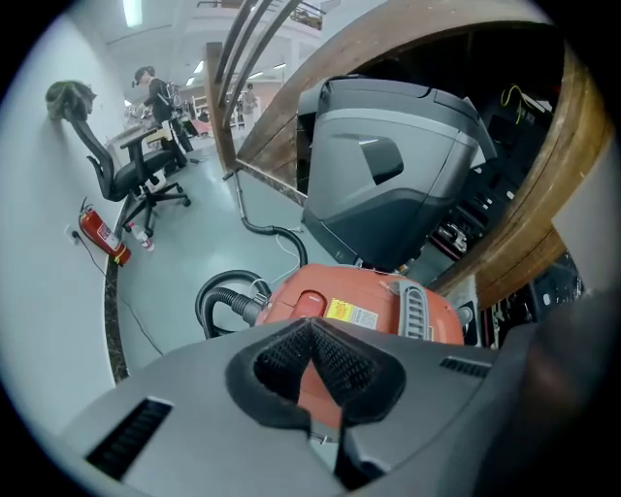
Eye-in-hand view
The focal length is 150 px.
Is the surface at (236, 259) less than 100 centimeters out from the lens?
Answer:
Yes
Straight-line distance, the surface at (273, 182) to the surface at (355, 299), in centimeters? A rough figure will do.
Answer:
115 centimeters
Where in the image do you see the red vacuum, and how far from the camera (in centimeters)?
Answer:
(388, 309), 15 centimeters
